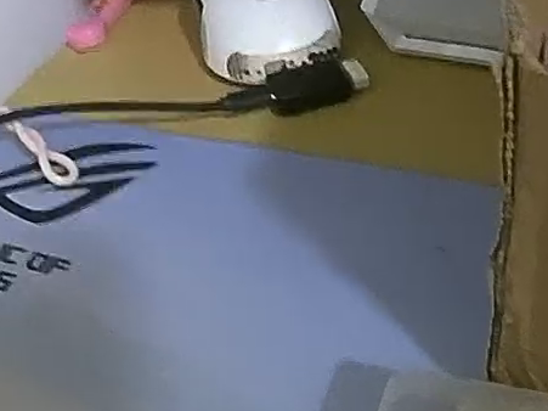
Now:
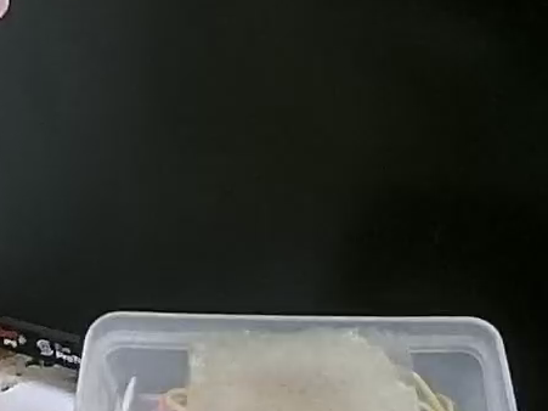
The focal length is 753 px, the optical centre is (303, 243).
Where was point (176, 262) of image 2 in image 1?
out of view
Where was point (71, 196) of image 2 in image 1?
out of view
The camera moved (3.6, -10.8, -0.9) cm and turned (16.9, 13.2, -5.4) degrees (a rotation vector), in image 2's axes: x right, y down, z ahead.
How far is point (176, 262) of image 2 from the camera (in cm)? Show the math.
Same point in image 1: out of view, so can't triangulate
Depth by eye: about 26.0 cm
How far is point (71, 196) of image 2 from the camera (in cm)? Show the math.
Same point in image 1: out of view, so can't triangulate
Depth by eye: about 25.5 cm
